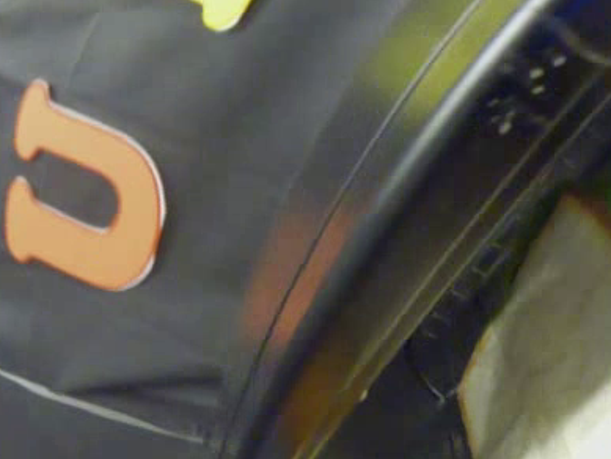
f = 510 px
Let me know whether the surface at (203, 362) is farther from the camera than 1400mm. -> No
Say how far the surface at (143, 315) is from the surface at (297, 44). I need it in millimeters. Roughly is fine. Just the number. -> 478
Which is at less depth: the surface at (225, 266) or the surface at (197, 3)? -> surface at (197, 3)
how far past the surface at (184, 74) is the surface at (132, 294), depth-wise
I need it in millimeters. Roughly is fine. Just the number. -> 152
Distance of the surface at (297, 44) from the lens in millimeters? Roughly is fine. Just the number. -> 538
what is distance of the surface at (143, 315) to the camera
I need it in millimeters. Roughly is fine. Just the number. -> 746
